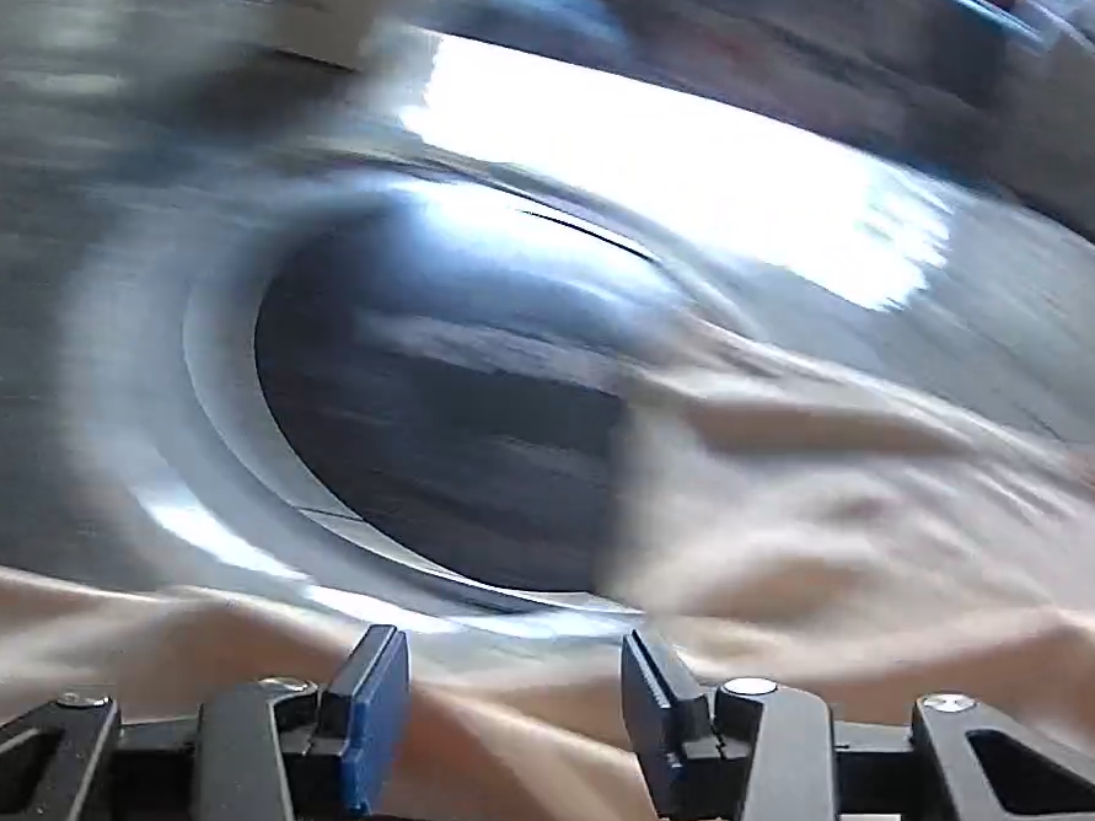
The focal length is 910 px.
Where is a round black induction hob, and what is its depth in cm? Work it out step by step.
Position in the image: (445, 342)
Opposite edges: (258, 313), (618, 427)
Size in pixels = √((618 − 258)² + (427 − 313)²) = 378 px
Physical size ≈ 13.8 cm
Distance = focal length × physical size ÷ size in pixels = 910 × 13.8 ÷ 378 = 33.2 cm
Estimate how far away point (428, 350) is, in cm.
33.2
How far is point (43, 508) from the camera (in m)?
0.23
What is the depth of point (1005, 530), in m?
0.34
